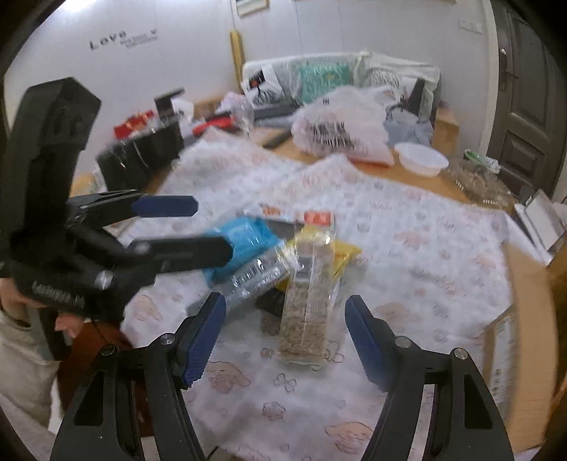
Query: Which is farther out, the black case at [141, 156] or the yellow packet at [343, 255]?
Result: The black case
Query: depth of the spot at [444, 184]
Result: ~38 centimetres
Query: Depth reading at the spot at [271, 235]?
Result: ~26 centimetres
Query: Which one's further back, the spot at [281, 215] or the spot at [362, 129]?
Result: The spot at [362, 129]
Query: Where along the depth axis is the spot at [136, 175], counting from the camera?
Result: ~45 centimetres
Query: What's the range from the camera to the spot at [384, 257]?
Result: ~26 centimetres
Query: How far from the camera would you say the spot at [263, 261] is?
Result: ~23 centimetres
